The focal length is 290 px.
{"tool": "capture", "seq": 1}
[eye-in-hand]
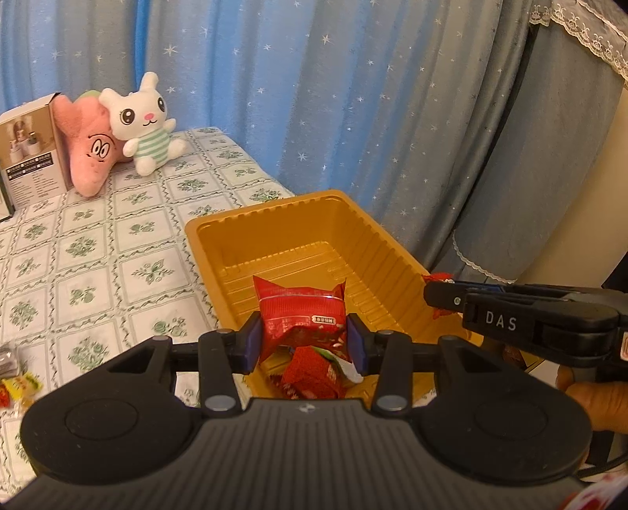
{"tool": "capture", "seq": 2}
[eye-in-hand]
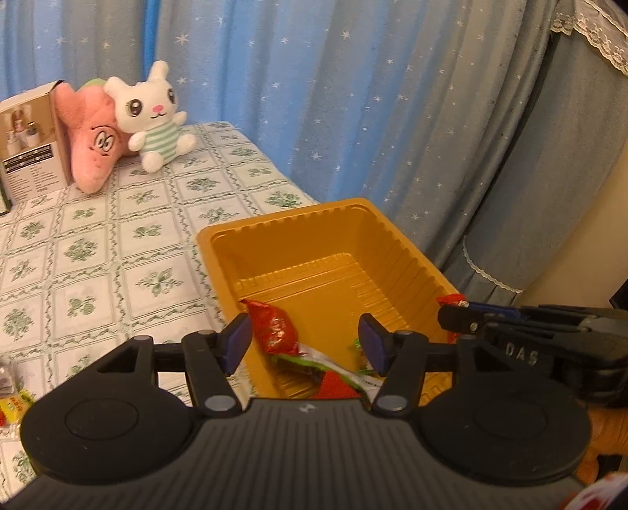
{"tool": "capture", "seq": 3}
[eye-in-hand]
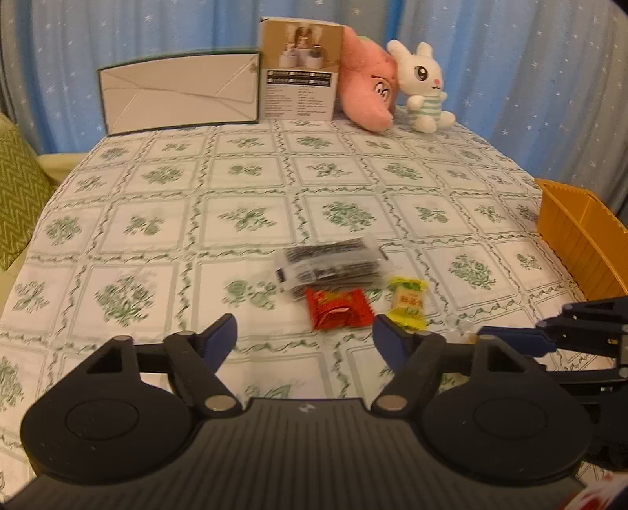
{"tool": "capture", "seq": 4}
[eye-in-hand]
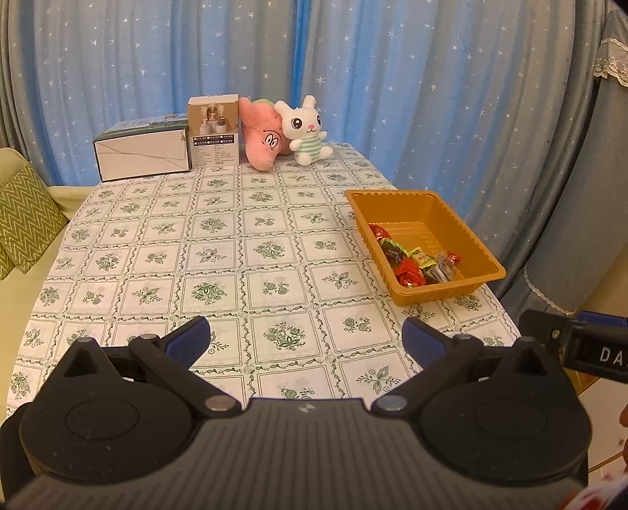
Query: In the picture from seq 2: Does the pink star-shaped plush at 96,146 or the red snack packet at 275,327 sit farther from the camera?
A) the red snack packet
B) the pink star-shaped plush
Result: B)
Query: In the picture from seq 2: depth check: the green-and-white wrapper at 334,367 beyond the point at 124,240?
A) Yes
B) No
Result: B)
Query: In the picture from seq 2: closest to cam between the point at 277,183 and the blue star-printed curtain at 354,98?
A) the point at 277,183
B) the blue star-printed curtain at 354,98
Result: A)
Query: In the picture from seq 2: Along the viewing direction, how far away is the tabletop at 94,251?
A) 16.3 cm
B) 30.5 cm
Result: B)
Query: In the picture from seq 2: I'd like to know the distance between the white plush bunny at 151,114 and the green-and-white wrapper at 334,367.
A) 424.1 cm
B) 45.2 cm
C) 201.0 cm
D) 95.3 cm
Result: B)
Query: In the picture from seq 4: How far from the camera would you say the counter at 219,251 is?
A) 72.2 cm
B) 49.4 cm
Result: B)
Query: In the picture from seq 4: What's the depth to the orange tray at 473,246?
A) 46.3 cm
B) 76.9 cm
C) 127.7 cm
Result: A)
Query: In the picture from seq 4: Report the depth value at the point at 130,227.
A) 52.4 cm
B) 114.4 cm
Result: A)
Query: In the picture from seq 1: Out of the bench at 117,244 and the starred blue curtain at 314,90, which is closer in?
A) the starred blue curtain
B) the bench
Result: B)
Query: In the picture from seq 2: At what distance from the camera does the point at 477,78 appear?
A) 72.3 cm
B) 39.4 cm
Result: A)
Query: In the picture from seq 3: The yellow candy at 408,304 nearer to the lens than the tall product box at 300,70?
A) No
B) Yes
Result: B)
